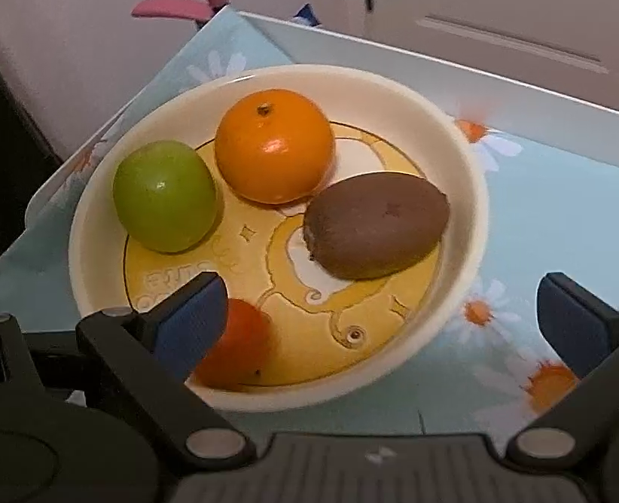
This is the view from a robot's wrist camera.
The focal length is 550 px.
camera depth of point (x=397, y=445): 6.2 centimetres.
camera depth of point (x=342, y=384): 20.7 centimetres.
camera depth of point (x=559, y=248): 26.3 centimetres.
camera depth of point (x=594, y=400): 6.6 centimetres.
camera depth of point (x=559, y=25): 110.9 centimetres.
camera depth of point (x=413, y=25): 134.9 centimetres.
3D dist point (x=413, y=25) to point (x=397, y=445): 144.4 centimetres.
